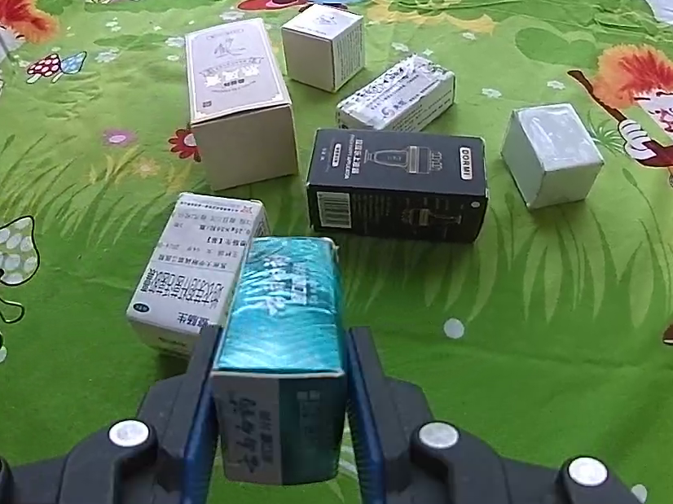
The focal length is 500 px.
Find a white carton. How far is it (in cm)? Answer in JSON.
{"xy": [239, 107], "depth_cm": 24.4}
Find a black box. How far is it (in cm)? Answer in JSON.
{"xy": [389, 185], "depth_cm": 21.9}
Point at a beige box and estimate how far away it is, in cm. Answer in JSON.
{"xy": [326, 38], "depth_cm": 29.3}
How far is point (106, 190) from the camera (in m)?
0.291
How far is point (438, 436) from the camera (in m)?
0.072
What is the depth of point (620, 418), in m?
0.173
